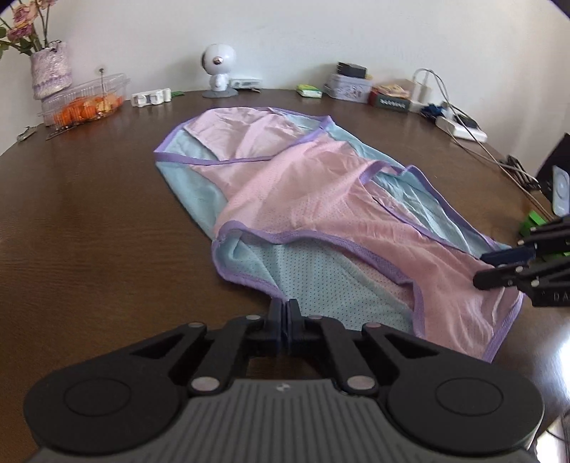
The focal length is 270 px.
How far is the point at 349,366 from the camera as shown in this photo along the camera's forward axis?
0.216 ft

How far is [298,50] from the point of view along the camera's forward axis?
0.569 meters

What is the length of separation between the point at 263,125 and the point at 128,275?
0.300 metres

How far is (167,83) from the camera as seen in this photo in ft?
1.919

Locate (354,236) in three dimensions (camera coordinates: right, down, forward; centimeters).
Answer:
(5.7, -0.3, 21.4)

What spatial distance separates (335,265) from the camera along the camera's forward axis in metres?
0.196

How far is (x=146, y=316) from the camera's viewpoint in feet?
0.550

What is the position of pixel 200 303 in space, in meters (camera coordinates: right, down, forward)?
(-0.061, 0.046, 0.181)

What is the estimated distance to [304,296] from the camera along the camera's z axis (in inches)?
6.97

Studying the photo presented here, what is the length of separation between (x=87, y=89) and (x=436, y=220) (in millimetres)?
770

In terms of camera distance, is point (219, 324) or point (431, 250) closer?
point (219, 324)

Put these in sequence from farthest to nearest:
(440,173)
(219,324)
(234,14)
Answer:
(234,14) > (440,173) > (219,324)

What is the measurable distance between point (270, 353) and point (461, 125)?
2.358 ft

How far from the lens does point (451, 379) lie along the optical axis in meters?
0.054

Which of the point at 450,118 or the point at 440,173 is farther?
the point at 450,118

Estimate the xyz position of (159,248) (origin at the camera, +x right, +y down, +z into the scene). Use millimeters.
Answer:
(-109, 7, 213)

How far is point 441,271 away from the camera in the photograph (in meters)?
0.197

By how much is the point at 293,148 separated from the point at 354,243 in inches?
6.44

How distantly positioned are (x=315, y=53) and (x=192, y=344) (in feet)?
2.408

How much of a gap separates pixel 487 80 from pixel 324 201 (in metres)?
0.911

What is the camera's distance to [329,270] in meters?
0.193

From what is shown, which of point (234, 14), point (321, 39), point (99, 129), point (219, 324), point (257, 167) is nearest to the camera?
point (219, 324)

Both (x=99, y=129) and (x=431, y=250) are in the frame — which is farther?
(x=99, y=129)
